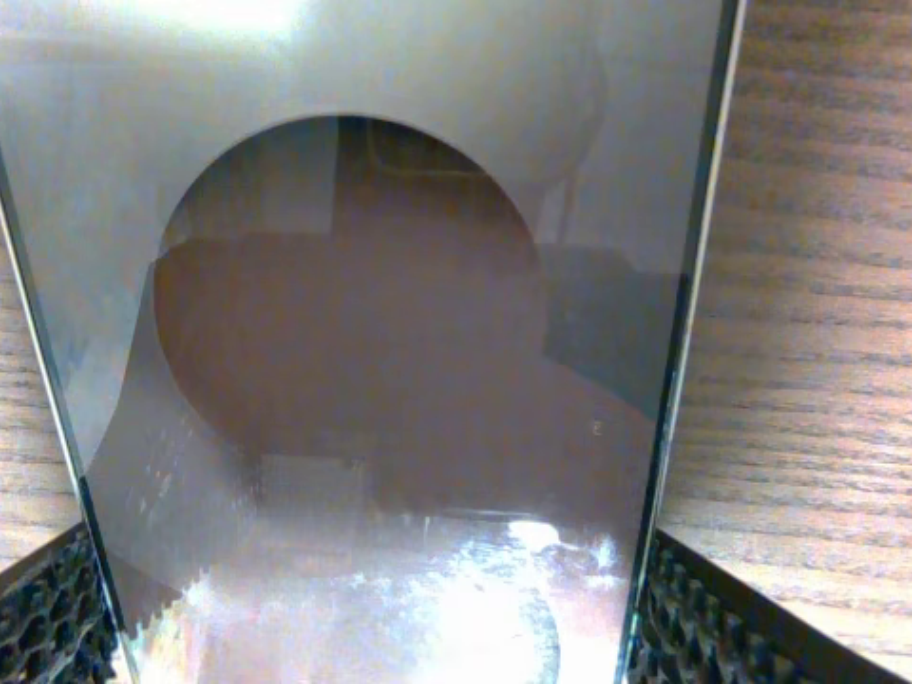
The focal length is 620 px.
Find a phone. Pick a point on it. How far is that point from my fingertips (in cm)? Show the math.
Where the fingertips would meet: at (380, 561), depth ≈ 9.5 cm
Phone: at (354, 202), depth ≈ 6.9 cm
Forward = object depth - fingertip depth = 6.9 - 9.5 = -2.6 cm
Right of the fingertips ≈ -0.3 cm
Down from the fingertips ≈ -4.9 cm
Distance = √(forward² + right² + down²) = √((-2.6)² + (-0.3)² + (-4.9)²) = 5.6 cm
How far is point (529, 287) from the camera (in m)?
0.072
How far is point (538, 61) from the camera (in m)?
0.063
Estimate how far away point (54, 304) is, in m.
0.074
